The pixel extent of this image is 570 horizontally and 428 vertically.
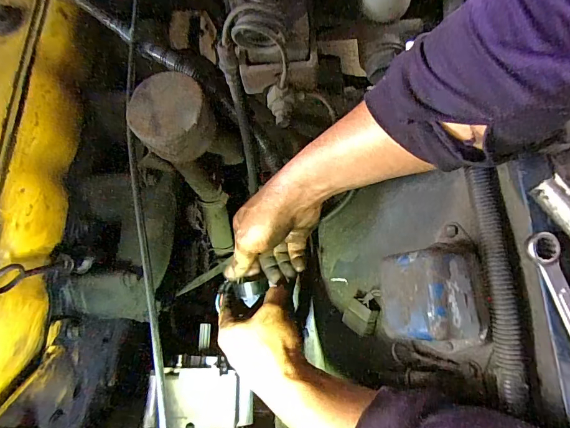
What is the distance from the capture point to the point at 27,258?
14.57 inches

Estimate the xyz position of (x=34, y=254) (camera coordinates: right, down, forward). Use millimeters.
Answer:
(-252, 40, 374)

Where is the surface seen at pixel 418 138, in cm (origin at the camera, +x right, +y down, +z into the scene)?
(9.8, -5.5, 27.3)

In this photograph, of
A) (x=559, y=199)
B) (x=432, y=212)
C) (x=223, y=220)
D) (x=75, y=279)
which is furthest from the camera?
(x=223, y=220)

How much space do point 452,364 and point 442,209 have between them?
13.3cm

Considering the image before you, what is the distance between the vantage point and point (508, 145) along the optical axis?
0.868ft

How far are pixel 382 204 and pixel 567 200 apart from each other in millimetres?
168

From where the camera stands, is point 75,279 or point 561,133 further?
point 75,279

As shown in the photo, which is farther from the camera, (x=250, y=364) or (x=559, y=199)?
(x=250, y=364)

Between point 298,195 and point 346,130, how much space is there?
75 mm

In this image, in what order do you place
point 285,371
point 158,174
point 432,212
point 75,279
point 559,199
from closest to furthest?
point 559,199 < point 285,371 < point 432,212 < point 75,279 < point 158,174

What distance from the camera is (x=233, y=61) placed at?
1.086ft

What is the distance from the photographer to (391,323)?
0.902ft

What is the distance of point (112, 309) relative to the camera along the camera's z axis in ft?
1.395

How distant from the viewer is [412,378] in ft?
0.996

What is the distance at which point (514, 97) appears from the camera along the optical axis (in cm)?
23.6

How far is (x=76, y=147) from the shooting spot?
1.422 feet

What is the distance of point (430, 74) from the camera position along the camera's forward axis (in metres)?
0.255

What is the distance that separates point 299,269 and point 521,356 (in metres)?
0.223

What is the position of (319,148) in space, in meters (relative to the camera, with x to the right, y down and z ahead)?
(0.031, -0.058, 0.330)

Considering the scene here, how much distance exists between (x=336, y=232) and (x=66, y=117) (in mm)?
334

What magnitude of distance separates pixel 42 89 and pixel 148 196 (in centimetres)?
15.6
